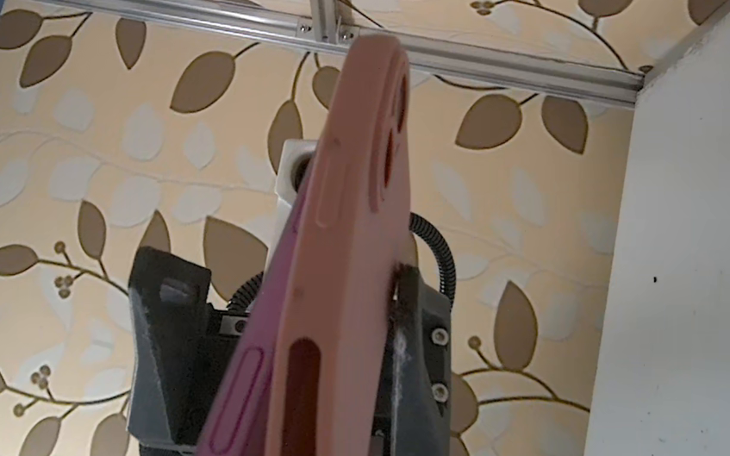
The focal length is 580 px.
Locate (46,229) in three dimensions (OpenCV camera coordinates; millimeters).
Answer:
(-477, 3, 809)

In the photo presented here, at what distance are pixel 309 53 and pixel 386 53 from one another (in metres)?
0.754

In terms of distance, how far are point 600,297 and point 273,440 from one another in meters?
0.783

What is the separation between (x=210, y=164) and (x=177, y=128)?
73 mm

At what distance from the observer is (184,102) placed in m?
0.842

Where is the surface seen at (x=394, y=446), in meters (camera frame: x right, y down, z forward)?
(0.011, 0.083, 0.236)

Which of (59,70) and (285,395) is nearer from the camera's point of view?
(285,395)

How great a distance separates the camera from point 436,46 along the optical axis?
818 mm

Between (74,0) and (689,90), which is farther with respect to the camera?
(74,0)

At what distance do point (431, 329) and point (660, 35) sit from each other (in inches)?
23.35

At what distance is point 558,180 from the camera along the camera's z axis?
823 millimetres

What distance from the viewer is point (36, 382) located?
2.534ft

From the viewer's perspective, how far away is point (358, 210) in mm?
108

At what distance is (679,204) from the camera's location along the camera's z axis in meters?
0.617

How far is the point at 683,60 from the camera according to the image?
68.0 centimetres

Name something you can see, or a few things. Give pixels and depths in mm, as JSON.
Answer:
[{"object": "case", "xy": [346, 306], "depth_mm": 98}]

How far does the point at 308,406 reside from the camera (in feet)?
0.281

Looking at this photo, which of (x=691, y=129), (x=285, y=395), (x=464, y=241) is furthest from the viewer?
(x=464, y=241)
